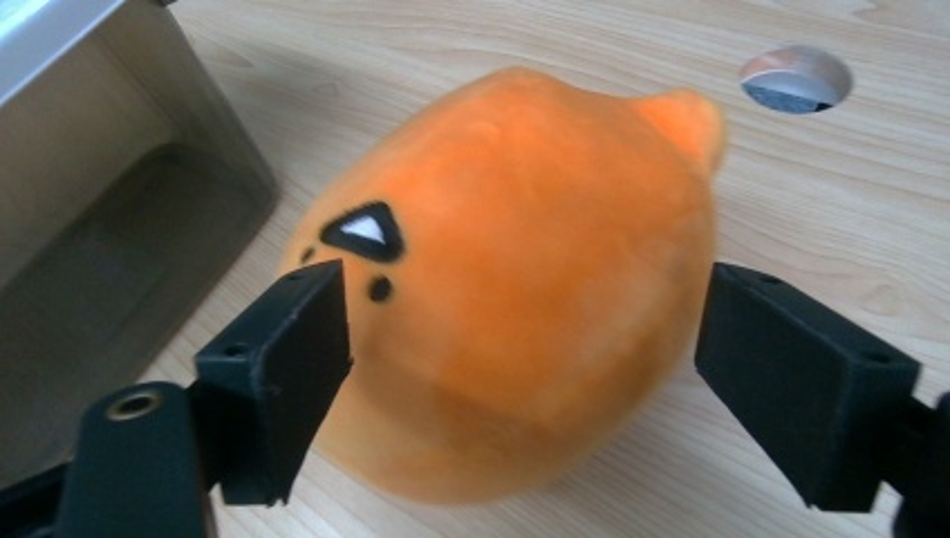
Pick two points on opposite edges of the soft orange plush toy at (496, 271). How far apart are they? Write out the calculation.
Actual size ≈ 11.6 cm
Edges: (477, 498), (514, 69)
Size in pixels = √((514 - 477)² + (498 - 69)²) = 431 px
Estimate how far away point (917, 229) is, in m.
0.193
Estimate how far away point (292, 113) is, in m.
0.303
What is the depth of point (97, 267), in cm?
26.8
